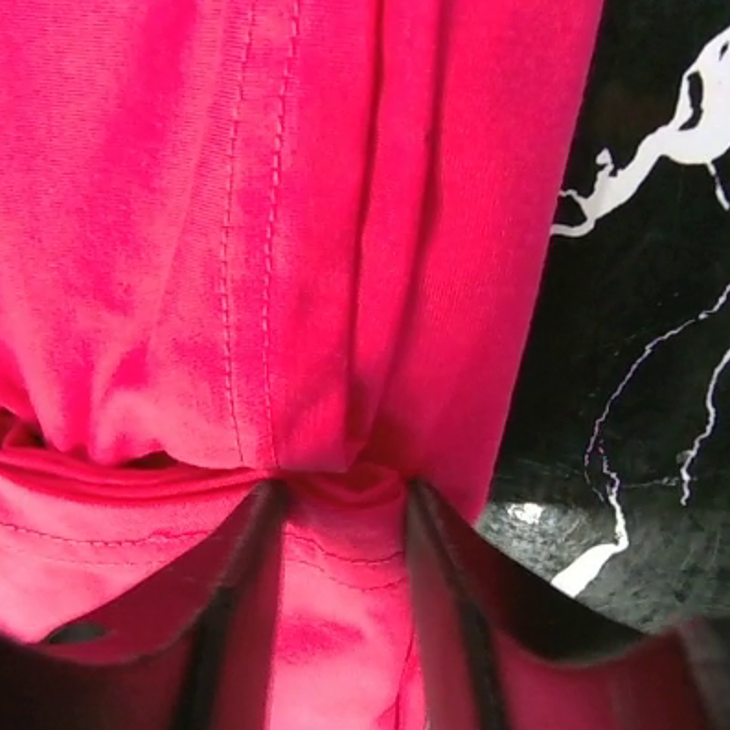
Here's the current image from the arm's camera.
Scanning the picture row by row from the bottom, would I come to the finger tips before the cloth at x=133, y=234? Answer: Yes.
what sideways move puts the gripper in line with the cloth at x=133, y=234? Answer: 0.038 meters to the left.
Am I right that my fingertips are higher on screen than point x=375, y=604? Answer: Yes.
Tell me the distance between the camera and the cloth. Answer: Maybe 0.132 meters.
